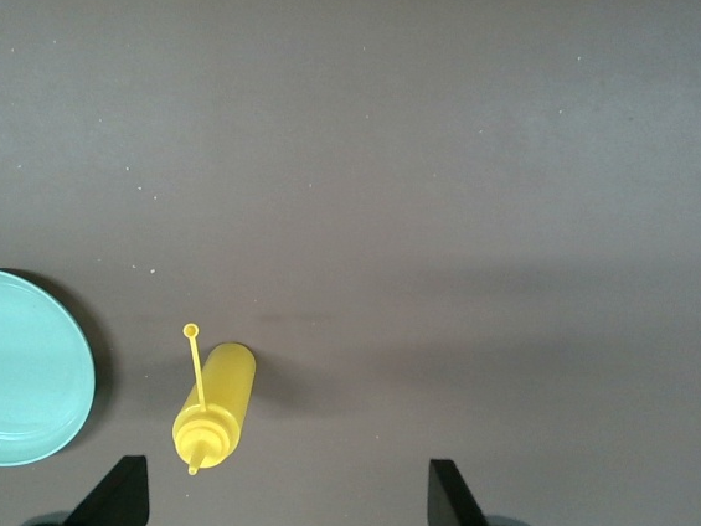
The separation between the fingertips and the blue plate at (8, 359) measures 42.4 cm.
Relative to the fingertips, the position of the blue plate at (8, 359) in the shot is higher.
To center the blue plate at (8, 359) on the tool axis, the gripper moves 29.6 cm left and 3.9 cm down.
